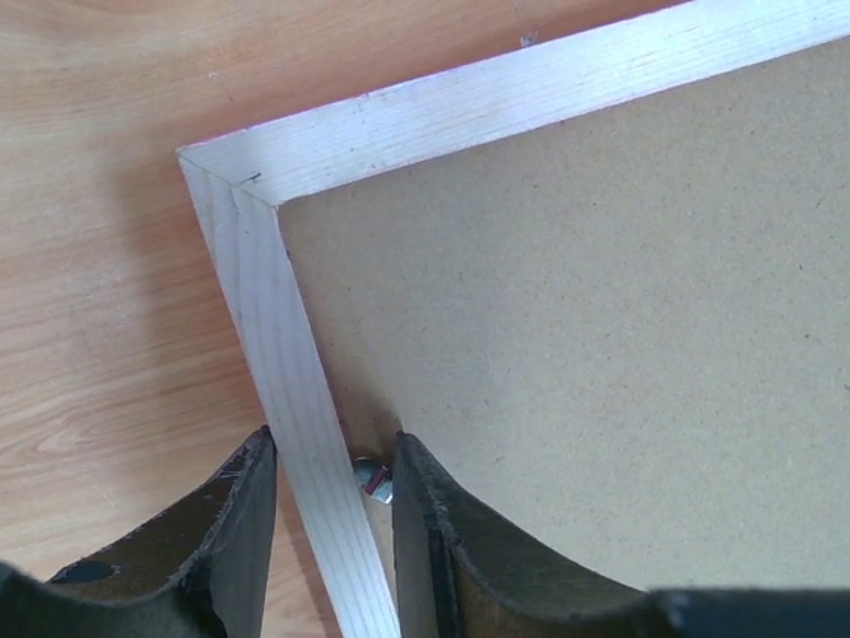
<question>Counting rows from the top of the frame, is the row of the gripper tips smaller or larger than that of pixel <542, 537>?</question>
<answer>smaller</answer>
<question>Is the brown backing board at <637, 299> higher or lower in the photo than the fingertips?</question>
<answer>higher</answer>
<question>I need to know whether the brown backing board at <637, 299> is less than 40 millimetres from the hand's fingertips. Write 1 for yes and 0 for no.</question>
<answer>0</answer>
